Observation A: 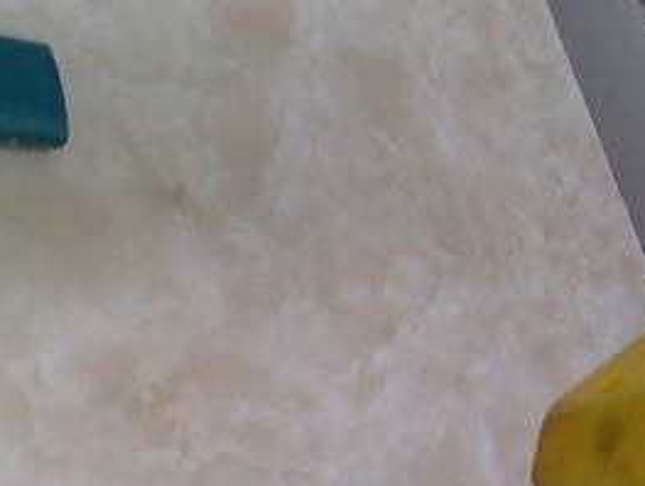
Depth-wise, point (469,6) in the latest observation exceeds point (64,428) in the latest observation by 11.9 inches.
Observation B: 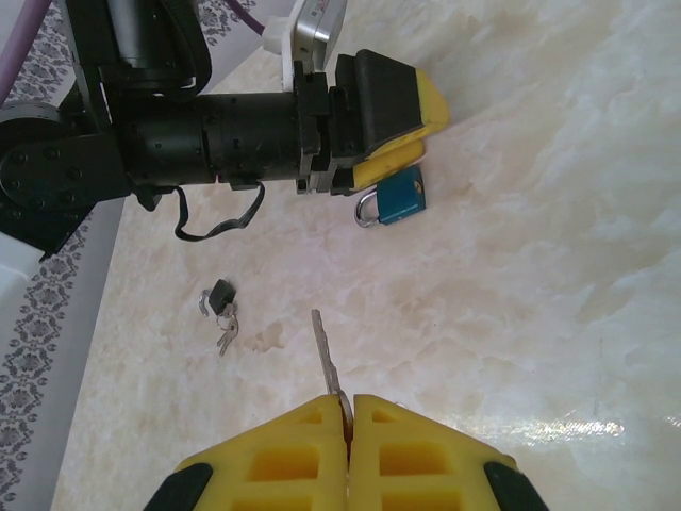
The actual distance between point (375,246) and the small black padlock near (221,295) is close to 7.9 inches.
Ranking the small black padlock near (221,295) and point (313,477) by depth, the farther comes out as the small black padlock near (221,295).
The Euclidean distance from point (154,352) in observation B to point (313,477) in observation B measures 21.6 inches.
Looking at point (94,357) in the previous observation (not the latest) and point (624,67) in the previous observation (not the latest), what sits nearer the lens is point (94,357) in the previous observation (not the latest).
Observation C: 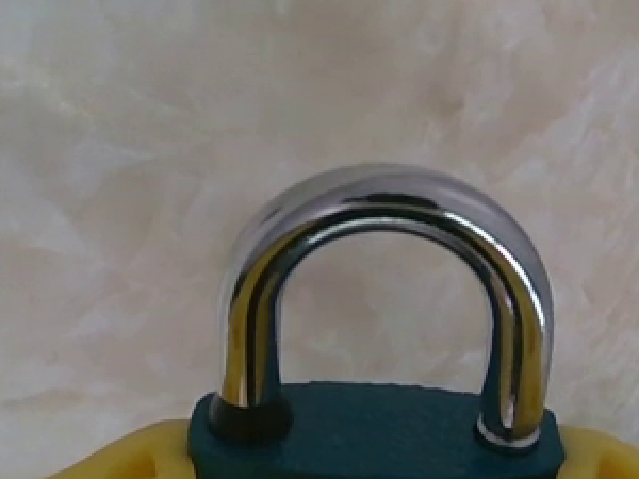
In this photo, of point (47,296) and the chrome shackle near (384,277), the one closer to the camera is point (47,296).
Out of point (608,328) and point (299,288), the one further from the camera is point (608,328).
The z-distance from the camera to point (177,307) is 9.1 inches.
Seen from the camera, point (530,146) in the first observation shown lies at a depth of 23.5 inches.
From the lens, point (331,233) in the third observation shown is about 3.1 inches away.
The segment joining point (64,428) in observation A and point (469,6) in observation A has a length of 15.8 inches.
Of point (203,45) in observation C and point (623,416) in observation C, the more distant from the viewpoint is point (623,416) in observation C.
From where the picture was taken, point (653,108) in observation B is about 8.8 inches away.
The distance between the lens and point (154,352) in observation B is 21.8 inches.
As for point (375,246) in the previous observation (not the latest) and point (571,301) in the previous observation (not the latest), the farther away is point (375,246) in the previous observation (not the latest).
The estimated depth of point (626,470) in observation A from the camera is 6.0 inches.
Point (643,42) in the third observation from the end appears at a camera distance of 28.2 inches.
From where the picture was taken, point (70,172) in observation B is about 8.3 inches away.
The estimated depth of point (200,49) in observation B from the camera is 9.1 inches.
